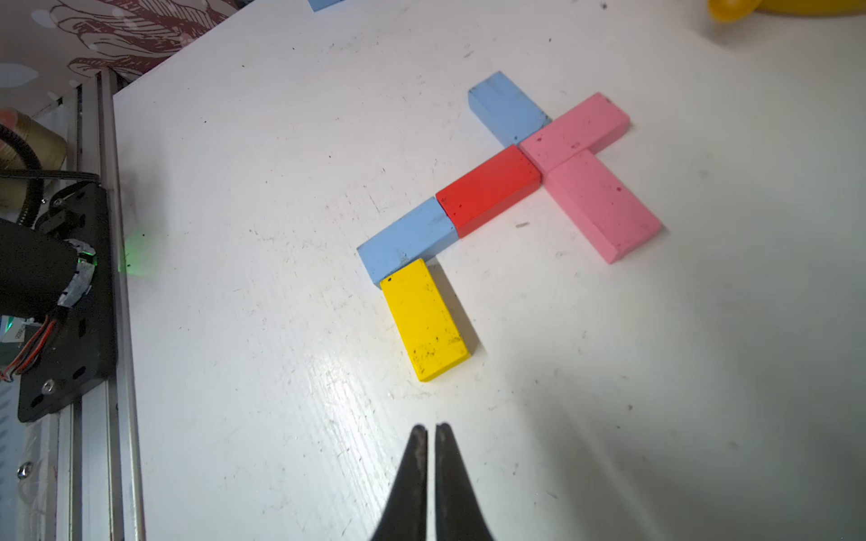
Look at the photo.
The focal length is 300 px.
(1) Can u tell how long the yellow block at (424, 325) is
Round it.
Solution: about 6 centimetres
(2) Need depth of the yellow block at (424, 325) from the camera. Round it.
Solution: about 17 centimetres
(3) width of the yellow block at (424, 325)? Round it.
Solution: about 3 centimetres
